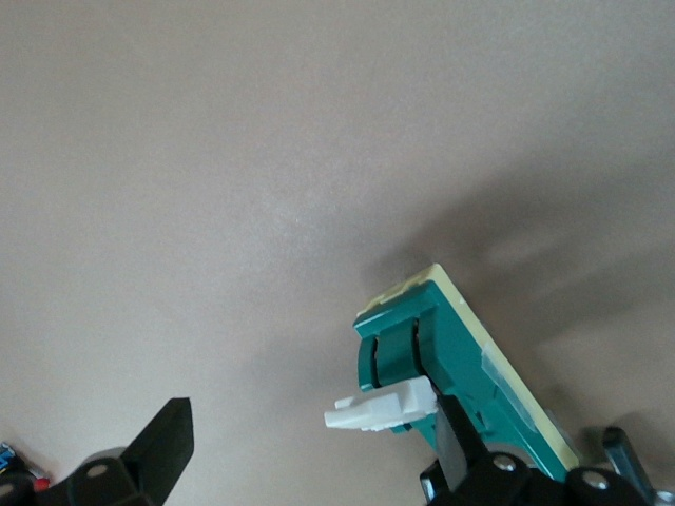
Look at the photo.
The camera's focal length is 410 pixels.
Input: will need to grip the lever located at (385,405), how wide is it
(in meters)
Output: 0.016m
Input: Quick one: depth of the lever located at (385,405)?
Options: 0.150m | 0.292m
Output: 0.150m
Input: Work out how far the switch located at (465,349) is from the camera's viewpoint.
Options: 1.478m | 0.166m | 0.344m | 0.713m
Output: 0.166m
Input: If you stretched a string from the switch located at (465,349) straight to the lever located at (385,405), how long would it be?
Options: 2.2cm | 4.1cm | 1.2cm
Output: 4.1cm
